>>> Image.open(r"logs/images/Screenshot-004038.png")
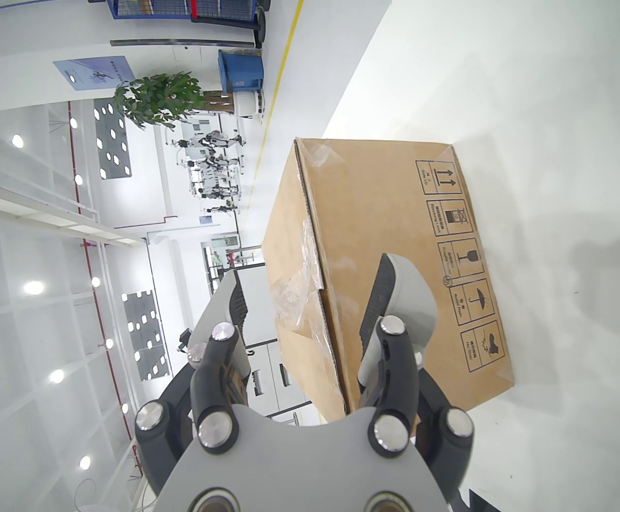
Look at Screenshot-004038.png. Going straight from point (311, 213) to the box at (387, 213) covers 7 cm.
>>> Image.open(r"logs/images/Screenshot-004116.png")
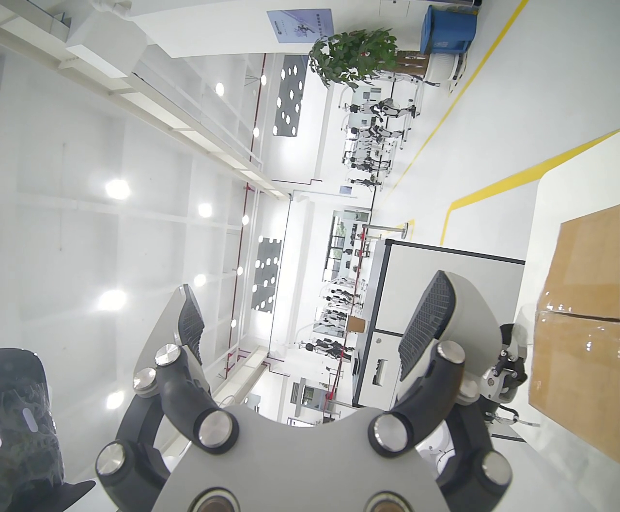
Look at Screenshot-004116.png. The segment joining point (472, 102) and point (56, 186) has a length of 543 cm.
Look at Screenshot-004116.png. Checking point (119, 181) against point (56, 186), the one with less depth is point (56, 186).
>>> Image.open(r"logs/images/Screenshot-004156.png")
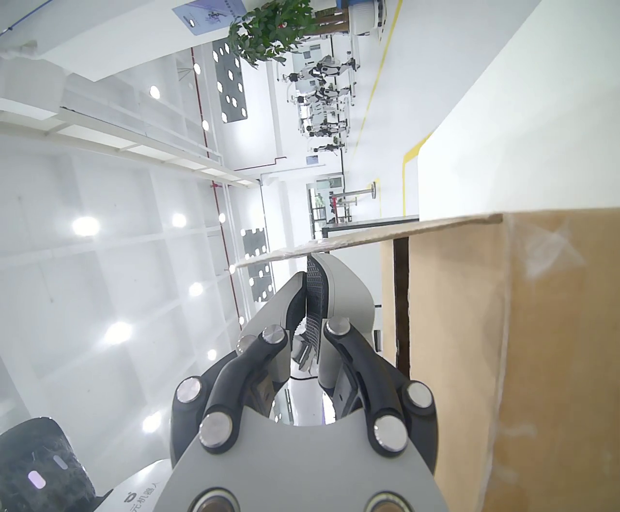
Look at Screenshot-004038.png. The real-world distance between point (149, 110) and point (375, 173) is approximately 360 cm.
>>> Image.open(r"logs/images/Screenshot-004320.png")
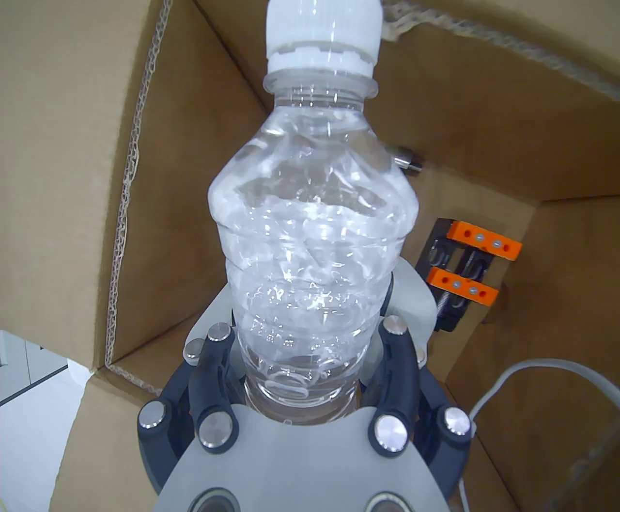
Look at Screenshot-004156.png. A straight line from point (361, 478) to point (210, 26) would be 409 cm long.
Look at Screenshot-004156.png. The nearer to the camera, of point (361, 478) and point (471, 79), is point (361, 478).
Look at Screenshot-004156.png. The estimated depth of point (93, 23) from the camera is 227 cm.
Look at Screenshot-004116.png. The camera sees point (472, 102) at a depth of 234 cm.
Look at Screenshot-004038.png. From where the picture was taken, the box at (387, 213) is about 21 cm away.
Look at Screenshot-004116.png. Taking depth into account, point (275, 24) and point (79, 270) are 448 cm apart.
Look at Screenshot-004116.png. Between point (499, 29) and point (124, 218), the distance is 569 cm.
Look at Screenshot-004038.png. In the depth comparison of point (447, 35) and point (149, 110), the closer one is point (447, 35).
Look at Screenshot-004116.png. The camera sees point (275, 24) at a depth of 268 cm.
